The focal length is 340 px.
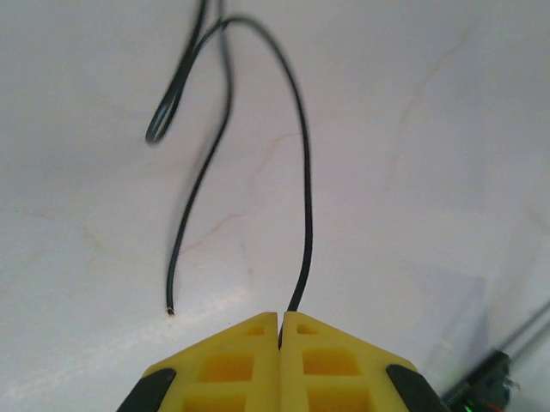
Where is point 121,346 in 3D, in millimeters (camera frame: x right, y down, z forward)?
(-75, 68, 162)

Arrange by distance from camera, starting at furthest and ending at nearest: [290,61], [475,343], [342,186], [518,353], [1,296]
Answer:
[518,353]
[475,343]
[342,186]
[290,61]
[1,296]

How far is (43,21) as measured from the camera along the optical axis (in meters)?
0.134

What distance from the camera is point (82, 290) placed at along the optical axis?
151 millimetres

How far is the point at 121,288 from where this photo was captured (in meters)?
0.160

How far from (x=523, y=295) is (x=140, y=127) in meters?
0.464

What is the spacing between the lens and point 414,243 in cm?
27.8

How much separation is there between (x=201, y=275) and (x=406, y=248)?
173mm

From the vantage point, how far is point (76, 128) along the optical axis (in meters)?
0.144

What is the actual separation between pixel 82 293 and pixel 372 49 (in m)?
0.228

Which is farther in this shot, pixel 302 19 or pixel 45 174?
pixel 302 19

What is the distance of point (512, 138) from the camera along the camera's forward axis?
0.351 m

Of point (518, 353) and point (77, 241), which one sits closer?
point (77, 241)

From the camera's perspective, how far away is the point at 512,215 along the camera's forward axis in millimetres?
368

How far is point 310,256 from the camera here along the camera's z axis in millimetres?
220

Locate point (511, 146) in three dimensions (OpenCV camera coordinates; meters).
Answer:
(0.248, -0.062, 0.351)

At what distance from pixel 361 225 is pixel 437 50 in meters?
0.157
